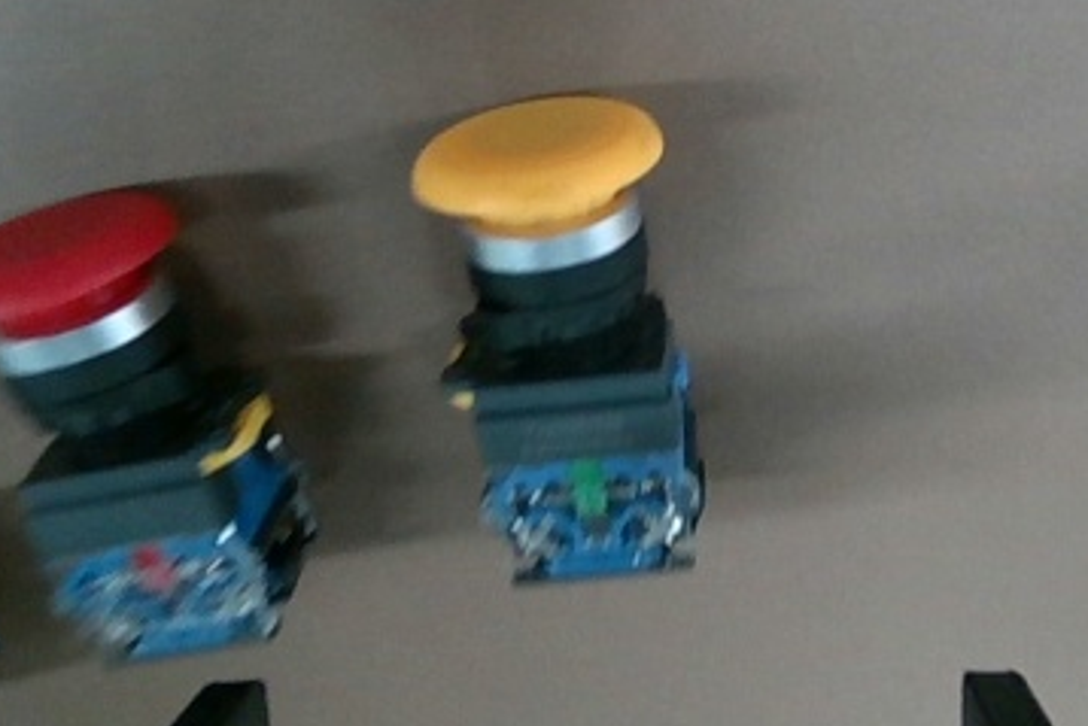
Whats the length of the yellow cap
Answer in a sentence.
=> Along its longest axis, the yellow cap measures 3.9 centimetres.
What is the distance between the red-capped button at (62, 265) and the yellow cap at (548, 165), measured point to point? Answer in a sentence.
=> The segment joining the red-capped button at (62, 265) and the yellow cap at (548, 165) has a length of 8.0 centimetres.
